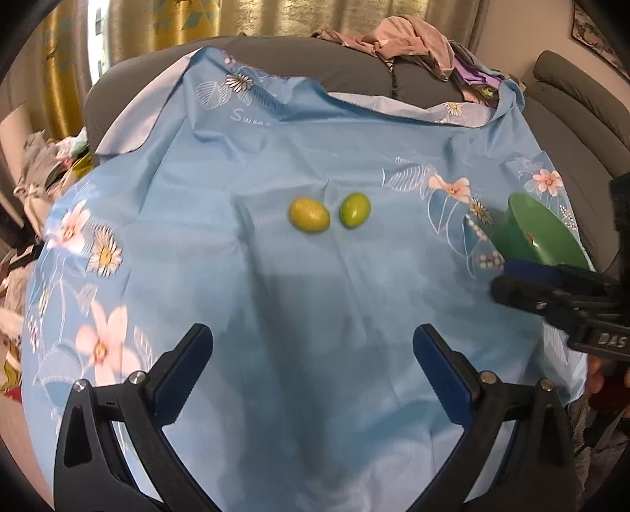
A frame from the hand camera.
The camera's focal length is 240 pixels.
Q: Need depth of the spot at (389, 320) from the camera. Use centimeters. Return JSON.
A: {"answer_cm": 20.9}
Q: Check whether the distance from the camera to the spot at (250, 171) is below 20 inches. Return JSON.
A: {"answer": true}
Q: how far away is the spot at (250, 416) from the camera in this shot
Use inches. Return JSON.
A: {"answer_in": 5.6}
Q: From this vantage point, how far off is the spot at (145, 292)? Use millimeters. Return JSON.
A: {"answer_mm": 184}
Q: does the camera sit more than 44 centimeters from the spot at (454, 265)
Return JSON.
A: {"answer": false}
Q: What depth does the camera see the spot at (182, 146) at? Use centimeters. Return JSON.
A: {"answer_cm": 33.3}
